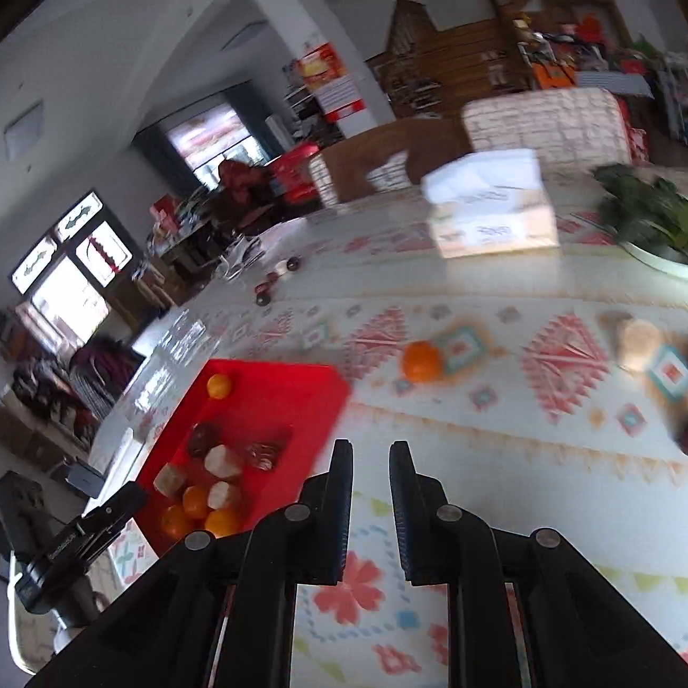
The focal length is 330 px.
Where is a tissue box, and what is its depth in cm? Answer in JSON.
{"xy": [501, 218], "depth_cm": 29.3}
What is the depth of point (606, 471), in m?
0.152
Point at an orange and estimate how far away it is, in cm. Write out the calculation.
Pixel: (422, 364)
Edge pixels: (401, 361), (443, 361)
Apparent size = 443 - 401 = 42 px
Real size ≈ 3.4 cm
Distance = focal length × real size / apparent size = 330 × 3.4 / 42 = 26.7 cm
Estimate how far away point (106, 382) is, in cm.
96.3
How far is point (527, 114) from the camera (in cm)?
52.1
